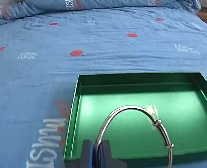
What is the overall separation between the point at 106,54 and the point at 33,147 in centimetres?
36.5

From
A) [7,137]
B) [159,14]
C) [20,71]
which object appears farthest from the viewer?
[159,14]

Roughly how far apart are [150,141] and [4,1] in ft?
4.67

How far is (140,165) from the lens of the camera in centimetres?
24.4

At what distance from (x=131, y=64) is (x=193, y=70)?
0.18m

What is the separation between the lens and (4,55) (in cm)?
63.2

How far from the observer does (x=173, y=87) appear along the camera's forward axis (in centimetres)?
41.1

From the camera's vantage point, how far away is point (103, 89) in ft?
1.37

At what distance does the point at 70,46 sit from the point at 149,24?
41.0 cm

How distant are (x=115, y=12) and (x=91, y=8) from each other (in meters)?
0.19

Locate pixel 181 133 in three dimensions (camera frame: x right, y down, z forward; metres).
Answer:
(0.143, 0.087, 0.301)

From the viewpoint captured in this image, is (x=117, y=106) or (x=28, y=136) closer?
(x=28, y=136)

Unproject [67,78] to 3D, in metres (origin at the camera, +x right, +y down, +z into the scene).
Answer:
(-0.092, -0.014, 0.461)

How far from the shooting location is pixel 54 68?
514mm

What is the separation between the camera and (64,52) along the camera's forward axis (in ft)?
1.96

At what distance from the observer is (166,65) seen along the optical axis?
507mm

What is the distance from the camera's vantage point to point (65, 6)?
3.637 ft

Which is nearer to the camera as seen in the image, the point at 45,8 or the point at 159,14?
the point at 159,14

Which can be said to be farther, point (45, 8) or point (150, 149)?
point (45, 8)

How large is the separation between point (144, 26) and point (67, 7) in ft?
1.92

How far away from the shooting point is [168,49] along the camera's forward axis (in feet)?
1.97

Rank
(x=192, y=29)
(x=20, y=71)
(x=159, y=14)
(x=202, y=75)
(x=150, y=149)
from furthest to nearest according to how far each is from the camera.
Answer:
(x=159, y=14) > (x=192, y=29) > (x=20, y=71) > (x=202, y=75) > (x=150, y=149)

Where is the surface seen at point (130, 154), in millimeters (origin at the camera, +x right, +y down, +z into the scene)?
(44, 112, 274)
